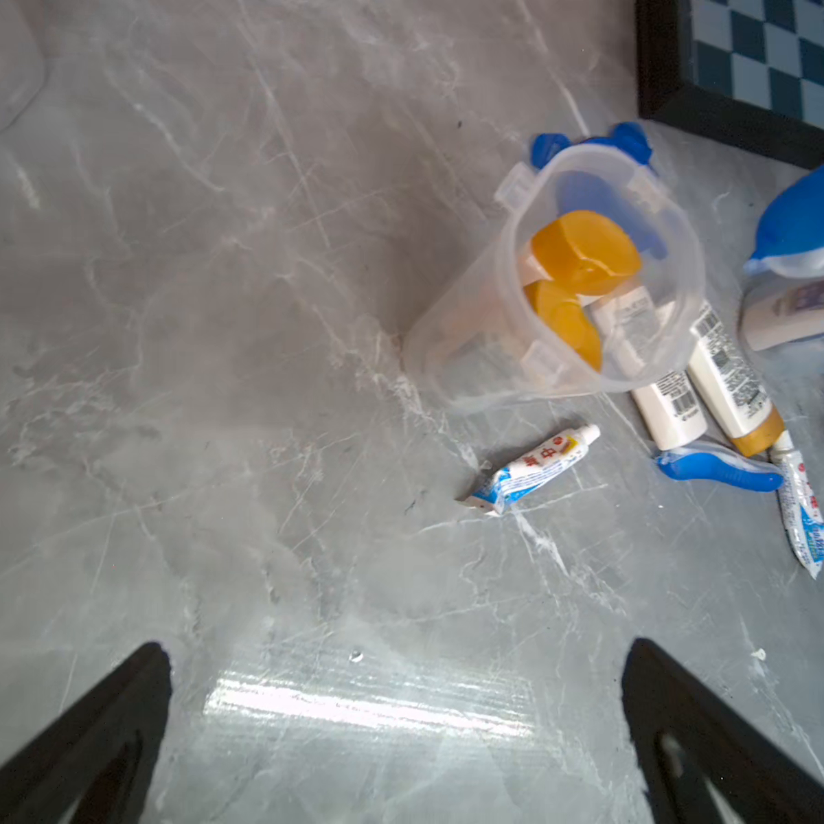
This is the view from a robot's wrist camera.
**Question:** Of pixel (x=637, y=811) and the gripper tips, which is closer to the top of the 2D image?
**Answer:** the gripper tips

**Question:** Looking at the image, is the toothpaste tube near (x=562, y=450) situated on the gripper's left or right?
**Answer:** right

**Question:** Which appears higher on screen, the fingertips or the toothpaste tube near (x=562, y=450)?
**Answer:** the toothpaste tube near (x=562, y=450)

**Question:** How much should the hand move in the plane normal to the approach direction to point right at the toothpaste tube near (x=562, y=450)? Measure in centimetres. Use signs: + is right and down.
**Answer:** 10.1, 6.4

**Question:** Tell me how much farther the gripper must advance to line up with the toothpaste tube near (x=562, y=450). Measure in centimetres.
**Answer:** 18.0

